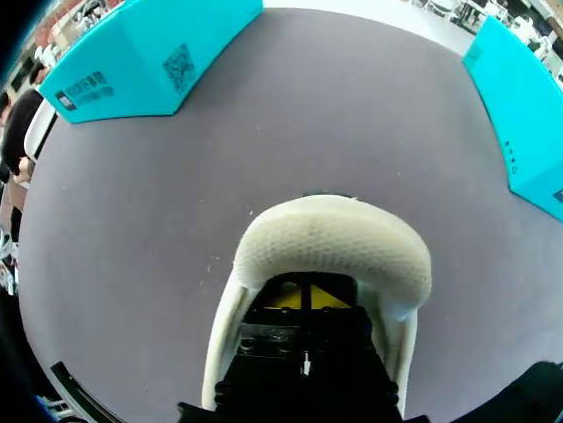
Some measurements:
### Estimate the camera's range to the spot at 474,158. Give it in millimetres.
About 156 mm

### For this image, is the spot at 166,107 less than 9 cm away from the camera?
No

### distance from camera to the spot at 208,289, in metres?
About 0.144 m

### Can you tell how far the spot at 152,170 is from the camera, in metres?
About 0.178 m

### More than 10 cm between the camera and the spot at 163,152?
Yes

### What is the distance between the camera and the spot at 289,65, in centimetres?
About 20.4 cm

